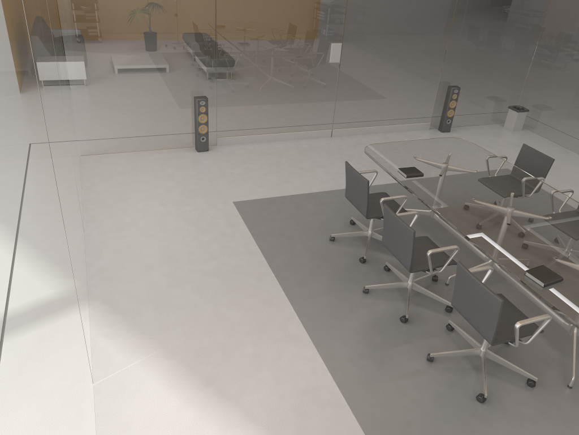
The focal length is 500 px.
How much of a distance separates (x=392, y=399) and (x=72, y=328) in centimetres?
205

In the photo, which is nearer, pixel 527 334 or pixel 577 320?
pixel 577 320

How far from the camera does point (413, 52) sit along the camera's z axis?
7136mm

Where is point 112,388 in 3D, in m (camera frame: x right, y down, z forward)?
(-1.14, 1.10, 3.21)

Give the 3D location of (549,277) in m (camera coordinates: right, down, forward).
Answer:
(1.71, 0.40, 3.30)

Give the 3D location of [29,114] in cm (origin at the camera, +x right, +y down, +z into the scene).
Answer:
(-93, -37, 180)

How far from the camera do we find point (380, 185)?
605 centimetres

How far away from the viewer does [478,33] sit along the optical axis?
24.3ft

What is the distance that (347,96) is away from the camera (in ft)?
23.3

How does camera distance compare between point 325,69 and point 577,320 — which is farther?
point 325,69

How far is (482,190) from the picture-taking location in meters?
4.46

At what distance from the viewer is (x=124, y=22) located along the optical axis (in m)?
5.63

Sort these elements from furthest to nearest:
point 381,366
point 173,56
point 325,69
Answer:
point 325,69
point 173,56
point 381,366

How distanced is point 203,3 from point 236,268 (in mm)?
3305

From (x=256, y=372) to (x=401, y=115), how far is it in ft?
17.4

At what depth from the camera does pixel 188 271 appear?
433 centimetres

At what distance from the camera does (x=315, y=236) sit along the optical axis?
4.95 metres

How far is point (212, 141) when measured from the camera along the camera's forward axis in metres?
6.72

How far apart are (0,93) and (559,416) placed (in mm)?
3571

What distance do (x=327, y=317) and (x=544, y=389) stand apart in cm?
159

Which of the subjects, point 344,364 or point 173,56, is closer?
point 344,364

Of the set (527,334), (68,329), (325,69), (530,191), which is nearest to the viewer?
(68,329)

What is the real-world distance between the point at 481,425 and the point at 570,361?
3.44ft
